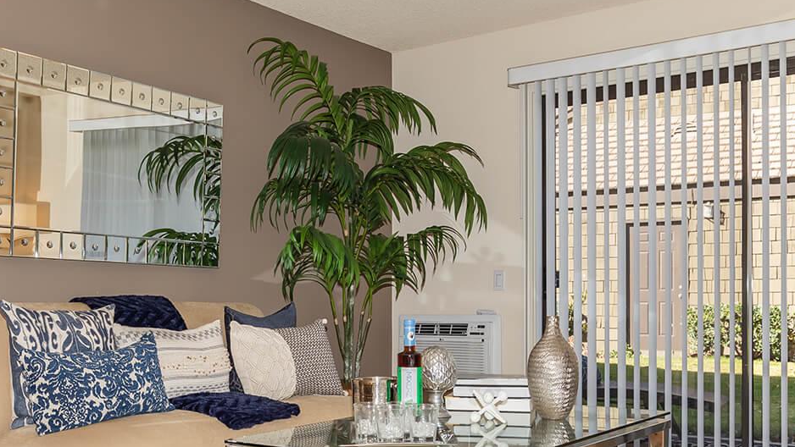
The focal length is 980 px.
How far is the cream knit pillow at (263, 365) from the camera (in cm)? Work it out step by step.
Endpoints: (262, 327), (262, 396)
Real size ≈ 29.9 cm
Apparent size = 396 − 327 = 69 px
Depth = focal length × real size ÷ apparent size = 980 × 29.9 ÷ 69 = 424.7 cm
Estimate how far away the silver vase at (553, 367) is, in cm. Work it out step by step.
Endpoints: (553, 315), (552, 420)
Real size ≈ 35.2 cm
Apparent size = √((553 − 552)² + (420 − 315)²) = 105 px
Depth = focal length × real size ÷ apparent size = 980 × 35.2 ÷ 105 = 328.5 cm
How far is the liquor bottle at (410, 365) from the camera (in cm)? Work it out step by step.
Endpoints: (409, 316), (411, 402)
Real size ≈ 29.6 cm
Apparent size = √((411 − 409)² + (402 − 316)²) = 86 px
Depth = focal length × real size ÷ apparent size = 980 × 29.6 ÷ 86 = 337.3 cm
